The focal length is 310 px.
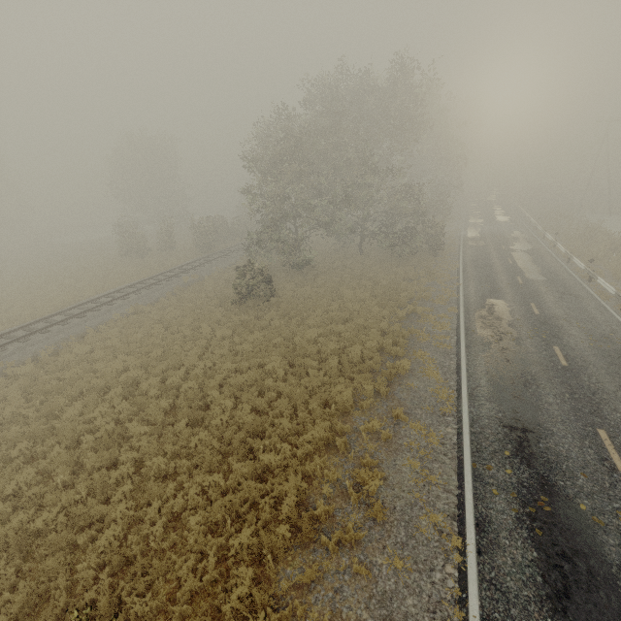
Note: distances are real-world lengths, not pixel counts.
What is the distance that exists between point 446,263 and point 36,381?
28.2 m

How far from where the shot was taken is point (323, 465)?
9.10 metres

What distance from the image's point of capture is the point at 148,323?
18469 mm

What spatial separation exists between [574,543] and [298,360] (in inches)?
397

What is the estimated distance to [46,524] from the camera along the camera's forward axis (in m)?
7.98

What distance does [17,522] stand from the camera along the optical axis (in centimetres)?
773

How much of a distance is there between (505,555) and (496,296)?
15.7m

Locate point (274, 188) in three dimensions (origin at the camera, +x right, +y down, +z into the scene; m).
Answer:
(-2.69, -9.00, 22.95)

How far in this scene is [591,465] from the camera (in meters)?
8.23

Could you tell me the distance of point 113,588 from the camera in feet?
22.1

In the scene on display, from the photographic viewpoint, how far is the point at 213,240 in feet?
112

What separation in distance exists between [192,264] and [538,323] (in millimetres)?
27321

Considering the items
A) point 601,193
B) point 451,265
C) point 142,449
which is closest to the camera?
point 142,449

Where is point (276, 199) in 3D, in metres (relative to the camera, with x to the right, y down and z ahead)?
(-2.43, -7.85, 21.94)

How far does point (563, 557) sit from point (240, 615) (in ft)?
21.7

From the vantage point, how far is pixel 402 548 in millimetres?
6945

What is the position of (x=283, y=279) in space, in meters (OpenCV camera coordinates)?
(-2.04, -2.33, 23.72)

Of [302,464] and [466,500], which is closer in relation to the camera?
[466,500]

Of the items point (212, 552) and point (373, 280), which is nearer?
point (212, 552)

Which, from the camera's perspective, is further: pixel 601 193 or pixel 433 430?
pixel 601 193

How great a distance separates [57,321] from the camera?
18234 millimetres

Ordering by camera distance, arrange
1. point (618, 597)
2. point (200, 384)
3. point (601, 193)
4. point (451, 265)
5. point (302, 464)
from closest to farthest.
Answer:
1. point (618, 597)
2. point (302, 464)
3. point (200, 384)
4. point (451, 265)
5. point (601, 193)
